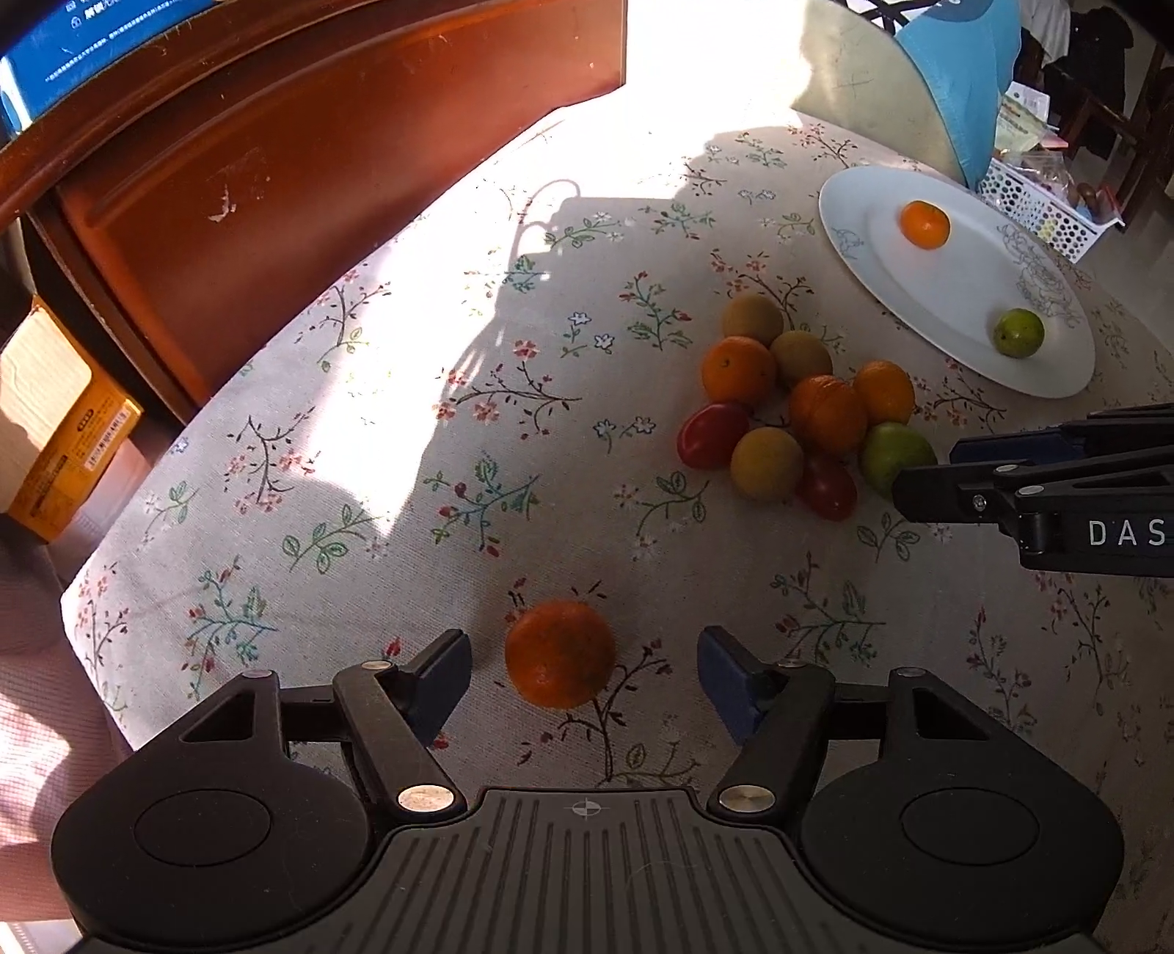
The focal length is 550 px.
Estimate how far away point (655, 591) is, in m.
0.178
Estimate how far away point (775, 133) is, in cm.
32.7
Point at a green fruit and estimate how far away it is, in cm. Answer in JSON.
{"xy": [890, 448], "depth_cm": 17.6}
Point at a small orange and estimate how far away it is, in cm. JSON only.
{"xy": [739, 369], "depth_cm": 19.5}
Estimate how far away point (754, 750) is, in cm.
7.3
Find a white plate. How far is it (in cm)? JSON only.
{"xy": [952, 293], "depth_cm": 24.7}
